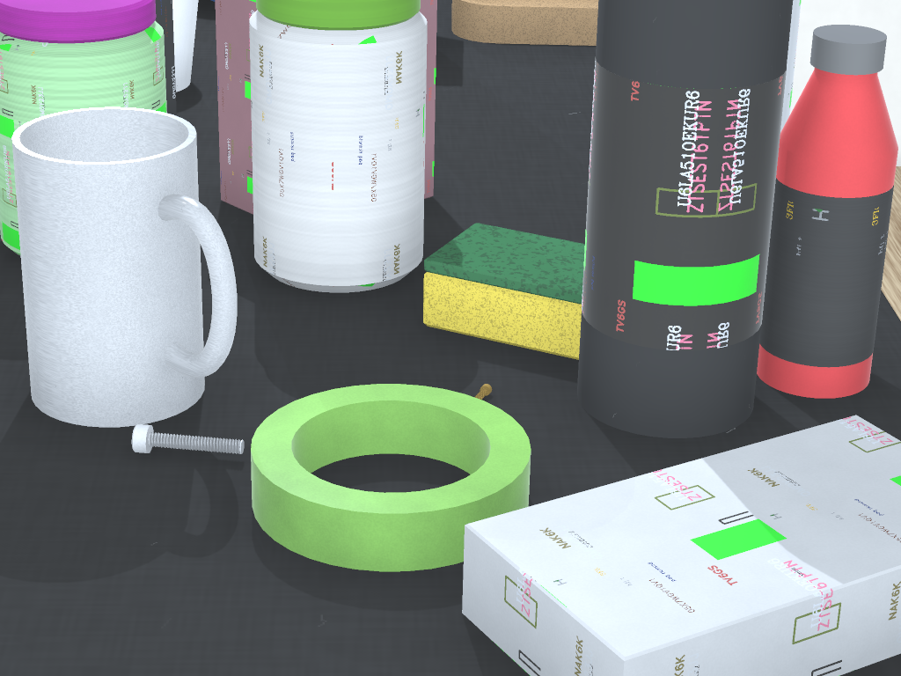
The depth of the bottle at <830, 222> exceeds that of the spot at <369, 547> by 109 mm.
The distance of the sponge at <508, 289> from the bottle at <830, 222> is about 150 mm.
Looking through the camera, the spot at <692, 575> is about 627 mm away.
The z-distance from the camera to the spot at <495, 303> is 870 mm.
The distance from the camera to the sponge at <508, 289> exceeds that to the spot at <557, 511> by 204 mm.
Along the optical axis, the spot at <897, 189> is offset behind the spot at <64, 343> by 2730 mm.
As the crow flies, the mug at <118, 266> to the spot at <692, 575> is 274 mm.
